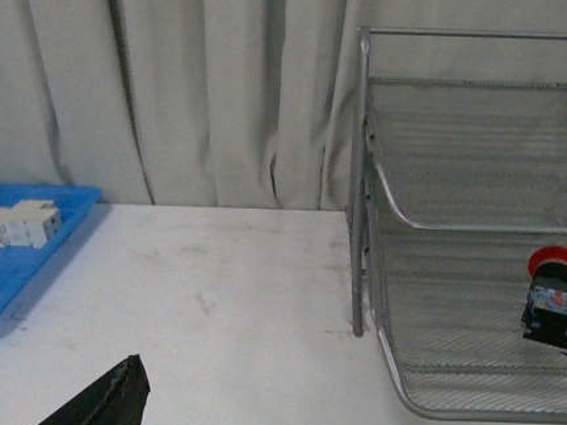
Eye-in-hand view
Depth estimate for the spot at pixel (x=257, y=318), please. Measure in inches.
21.0
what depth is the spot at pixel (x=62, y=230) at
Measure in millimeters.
668
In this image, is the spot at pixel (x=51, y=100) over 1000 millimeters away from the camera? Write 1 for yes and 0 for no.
0
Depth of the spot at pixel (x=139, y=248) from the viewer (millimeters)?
658
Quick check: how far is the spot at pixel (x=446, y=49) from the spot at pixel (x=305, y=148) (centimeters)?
20.7
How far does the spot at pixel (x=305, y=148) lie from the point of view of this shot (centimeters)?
68.5
